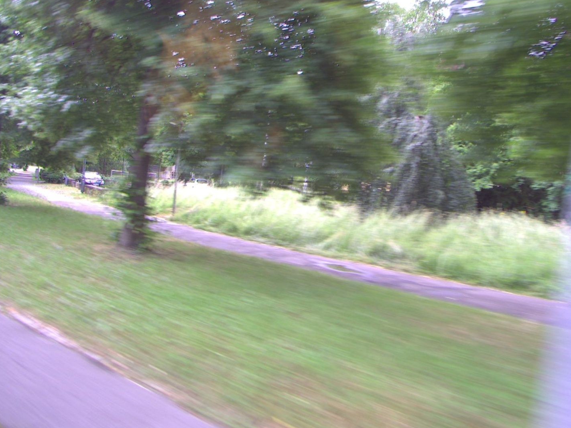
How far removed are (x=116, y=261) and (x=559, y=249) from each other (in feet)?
41.0

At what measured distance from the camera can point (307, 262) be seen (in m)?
10.4

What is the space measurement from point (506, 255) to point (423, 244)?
7.34ft

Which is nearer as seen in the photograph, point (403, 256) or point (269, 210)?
point (403, 256)

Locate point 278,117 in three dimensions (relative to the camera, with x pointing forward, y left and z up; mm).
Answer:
(5817, 96, 1351)

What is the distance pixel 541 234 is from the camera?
47.4ft

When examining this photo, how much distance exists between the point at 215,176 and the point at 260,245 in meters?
6.87

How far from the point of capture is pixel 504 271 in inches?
383

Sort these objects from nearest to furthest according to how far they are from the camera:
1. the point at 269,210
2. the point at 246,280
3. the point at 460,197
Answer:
the point at 246,280 < the point at 269,210 < the point at 460,197

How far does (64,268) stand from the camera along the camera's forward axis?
5883 millimetres

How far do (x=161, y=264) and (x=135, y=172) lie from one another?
6.48 ft

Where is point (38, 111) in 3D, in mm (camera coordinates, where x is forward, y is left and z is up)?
(7347, 4447, 1780)

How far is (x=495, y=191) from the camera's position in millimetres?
25132

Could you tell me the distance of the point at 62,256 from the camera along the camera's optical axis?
6.64 meters

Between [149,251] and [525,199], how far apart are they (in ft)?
81.6

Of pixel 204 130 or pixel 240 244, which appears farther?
pixel 240 244

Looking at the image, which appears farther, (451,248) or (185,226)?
(185,226)

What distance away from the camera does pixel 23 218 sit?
1092 cm

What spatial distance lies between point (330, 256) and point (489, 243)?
5.33 meters

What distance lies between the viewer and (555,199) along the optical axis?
22213 millimetres

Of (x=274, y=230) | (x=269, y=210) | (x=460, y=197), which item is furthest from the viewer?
(x=460, y=197)

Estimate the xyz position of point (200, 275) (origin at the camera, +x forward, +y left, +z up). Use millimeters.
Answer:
(6283, 1329, -935)

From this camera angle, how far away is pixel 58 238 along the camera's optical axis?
8336mm
